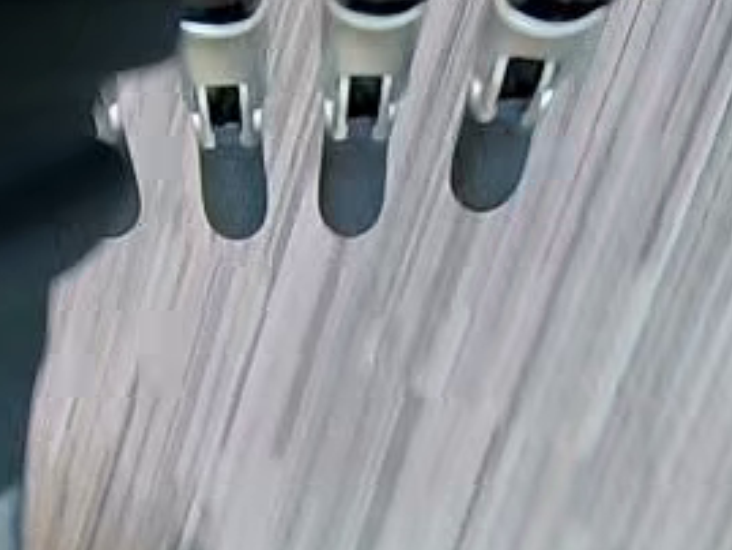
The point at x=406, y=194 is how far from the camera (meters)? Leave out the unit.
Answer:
0.969
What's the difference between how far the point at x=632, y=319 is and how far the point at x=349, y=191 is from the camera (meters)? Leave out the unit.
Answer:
0.599
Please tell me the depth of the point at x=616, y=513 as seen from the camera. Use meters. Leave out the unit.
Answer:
0.739
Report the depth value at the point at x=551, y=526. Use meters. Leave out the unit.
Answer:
0.768
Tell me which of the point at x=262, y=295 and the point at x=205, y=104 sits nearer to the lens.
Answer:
point at x=205, y=104
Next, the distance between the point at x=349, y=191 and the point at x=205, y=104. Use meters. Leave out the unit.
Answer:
0.040
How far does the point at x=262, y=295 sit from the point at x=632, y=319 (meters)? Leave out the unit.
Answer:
0.461
